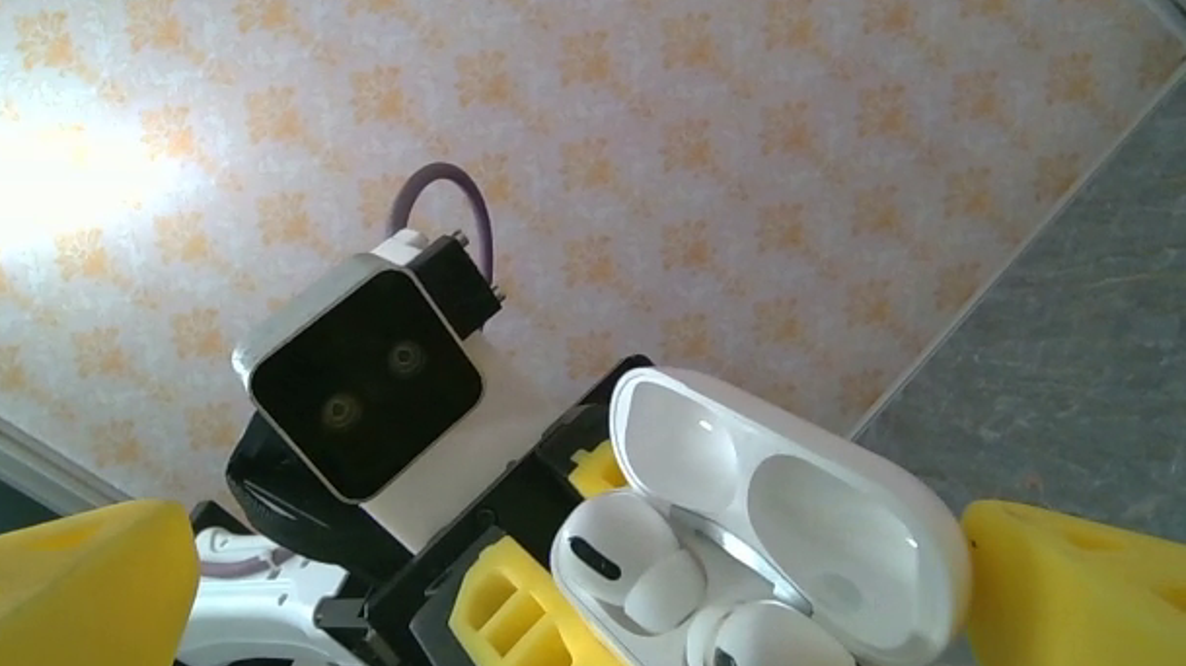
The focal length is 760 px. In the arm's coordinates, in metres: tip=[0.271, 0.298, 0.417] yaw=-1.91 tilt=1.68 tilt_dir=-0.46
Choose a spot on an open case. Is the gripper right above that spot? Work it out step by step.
Open case: at (799, 509)
Where the gripper would land: (685, 616)
Offset right in the image ≈ 0.020 m
Offset up in the image ≈ 0.003 m
Image right, in the arm's axes = (cos(yaw), sin(yaw)) = (cos(-1.91), sin(-1.91)) = (-0.333, -0.943)
Image up, in the arm's axes = (-sin(yaw), cos(yaw)) = (0.943, -0.333)
Move = offset right × image right + offset up × image up = 0.020 × (-0.333, -0.943) + 0.003 × (0.943, -0.333) = (-0.004, -0.020) m
Goal = tip + move = (0.271, 0.298) + (-0.004, -0.020) = (0.267, 0.278) m
Length of the move = √((-0.004)² + (-0.020)²) = 0.02040 m
Lined up (within 0.02 m)? 0.02040 ≥ 0.02, so no
